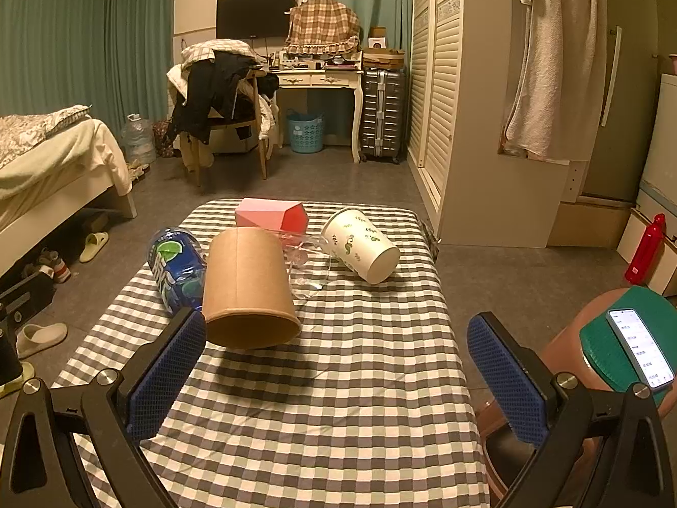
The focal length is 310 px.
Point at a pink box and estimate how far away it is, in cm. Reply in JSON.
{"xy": [271, 214], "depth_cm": 41.2}
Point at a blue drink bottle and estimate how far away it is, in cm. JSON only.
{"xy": [176, 266], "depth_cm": 28.4}
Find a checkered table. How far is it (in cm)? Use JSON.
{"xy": [329, 414], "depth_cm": 21.9}
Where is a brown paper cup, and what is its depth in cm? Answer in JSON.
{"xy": [250, 286], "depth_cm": 23.5}
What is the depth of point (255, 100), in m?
1.787
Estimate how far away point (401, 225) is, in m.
0.499
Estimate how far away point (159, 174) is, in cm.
216.5
